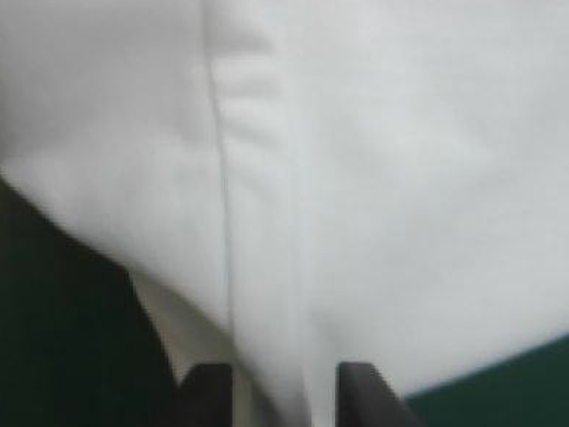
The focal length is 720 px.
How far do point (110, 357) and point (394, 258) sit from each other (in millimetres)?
62

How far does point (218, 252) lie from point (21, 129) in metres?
0.041

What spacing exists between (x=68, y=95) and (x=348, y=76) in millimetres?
51

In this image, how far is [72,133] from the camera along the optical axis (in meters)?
0.130

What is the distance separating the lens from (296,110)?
0.449 ft

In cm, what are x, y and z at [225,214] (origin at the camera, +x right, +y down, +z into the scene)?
(-1.1, 0.0, 13.3)

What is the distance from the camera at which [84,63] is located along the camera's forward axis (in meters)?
0.126

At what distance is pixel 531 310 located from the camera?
0.500ft

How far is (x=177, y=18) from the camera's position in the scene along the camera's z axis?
127 mm

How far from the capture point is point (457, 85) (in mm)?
142

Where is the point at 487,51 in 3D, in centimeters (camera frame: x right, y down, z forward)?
(4.0, -3.2, 14.2)

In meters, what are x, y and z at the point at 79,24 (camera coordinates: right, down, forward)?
(-0.035, -0.032, 0.123)

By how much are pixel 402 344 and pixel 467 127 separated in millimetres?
45

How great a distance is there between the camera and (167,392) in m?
0.153

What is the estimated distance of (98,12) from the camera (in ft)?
0.405

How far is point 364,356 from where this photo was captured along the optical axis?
5.72 inches

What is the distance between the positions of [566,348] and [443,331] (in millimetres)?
32
